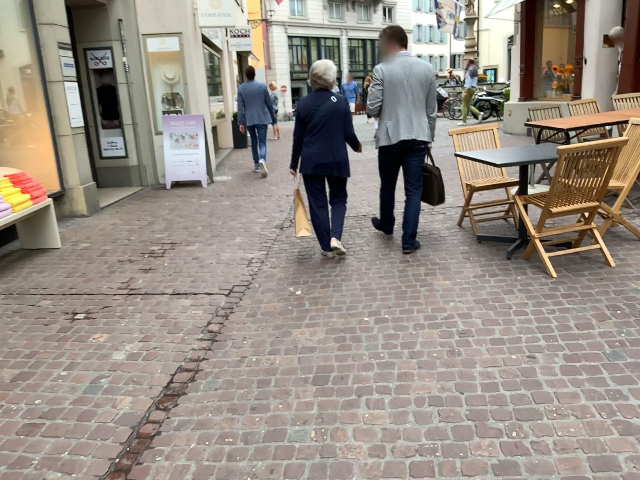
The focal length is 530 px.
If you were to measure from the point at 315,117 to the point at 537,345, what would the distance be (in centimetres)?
236

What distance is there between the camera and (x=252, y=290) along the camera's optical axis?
4.04 metres

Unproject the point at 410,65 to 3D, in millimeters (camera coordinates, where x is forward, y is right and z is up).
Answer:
(4195, 750, 1376)

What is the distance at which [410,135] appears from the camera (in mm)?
4289

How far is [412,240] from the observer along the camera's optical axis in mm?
4488

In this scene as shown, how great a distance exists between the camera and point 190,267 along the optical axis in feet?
15.2

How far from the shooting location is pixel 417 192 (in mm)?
4492

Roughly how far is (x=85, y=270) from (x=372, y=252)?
2526 millimetres

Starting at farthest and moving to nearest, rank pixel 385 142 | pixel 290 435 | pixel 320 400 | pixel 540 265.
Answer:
1. pixel 385 142
2. pixel 540 265
3. pixel 320 400
4. pixel 290 435

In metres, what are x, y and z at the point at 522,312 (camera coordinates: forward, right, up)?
(3.19, 1.24, -0.43)

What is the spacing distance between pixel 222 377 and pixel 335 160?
206 centimetres

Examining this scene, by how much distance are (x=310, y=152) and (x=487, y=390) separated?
2411 mm

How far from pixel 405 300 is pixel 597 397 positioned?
1441 millimetres

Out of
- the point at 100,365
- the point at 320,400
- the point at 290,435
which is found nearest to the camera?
the point at 290,435

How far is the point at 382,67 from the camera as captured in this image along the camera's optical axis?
4242mm

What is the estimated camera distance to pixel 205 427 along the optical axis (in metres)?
2.46

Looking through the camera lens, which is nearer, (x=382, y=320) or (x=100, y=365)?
(x=100, y=365)

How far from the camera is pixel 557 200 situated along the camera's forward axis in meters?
3.58

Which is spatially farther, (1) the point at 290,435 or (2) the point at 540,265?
(2) the point at 540,265

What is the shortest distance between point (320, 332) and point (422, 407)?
98cm

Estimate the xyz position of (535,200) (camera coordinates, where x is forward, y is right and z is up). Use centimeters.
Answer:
(368, 152, 28)

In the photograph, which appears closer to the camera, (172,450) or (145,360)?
(172,450)

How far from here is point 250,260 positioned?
4738mm
